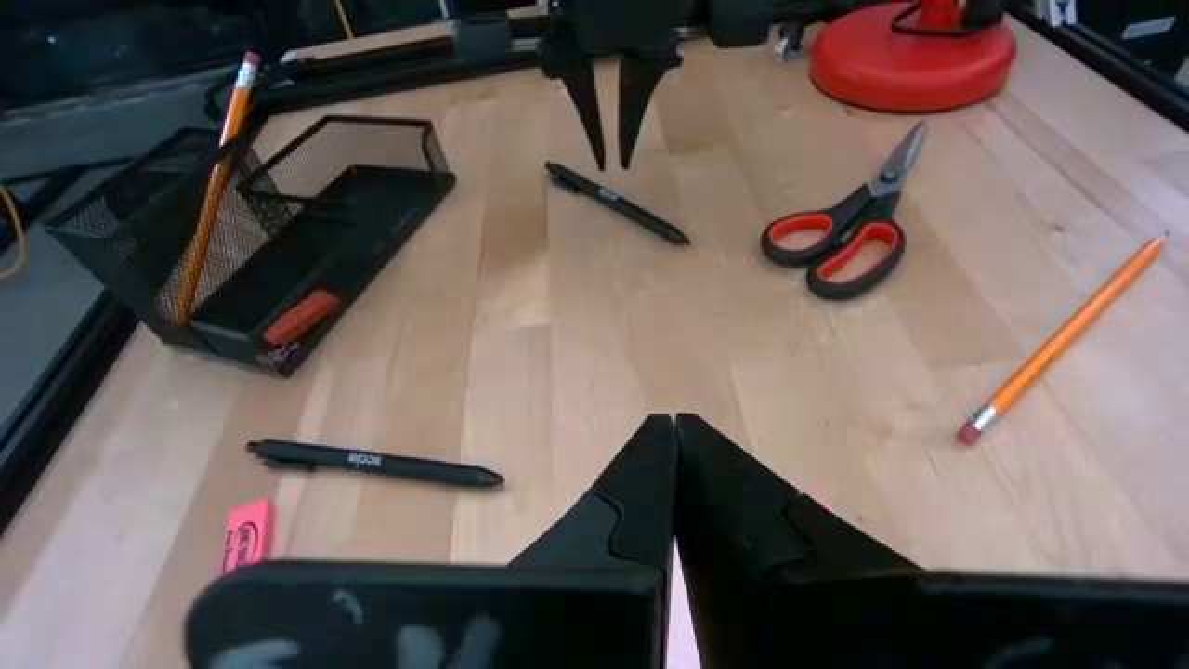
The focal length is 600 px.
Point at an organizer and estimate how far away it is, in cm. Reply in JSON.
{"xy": [324, 207], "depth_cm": 40.1}
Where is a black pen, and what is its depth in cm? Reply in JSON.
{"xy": [283, 454], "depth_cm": 30.7}
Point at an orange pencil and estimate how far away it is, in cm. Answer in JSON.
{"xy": [236, 108], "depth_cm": 35.0}
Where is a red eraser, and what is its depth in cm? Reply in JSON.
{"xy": [249, 521], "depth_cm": 28.4}
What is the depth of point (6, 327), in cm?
181.6
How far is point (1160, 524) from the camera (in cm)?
23.0
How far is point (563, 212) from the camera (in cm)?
42.4
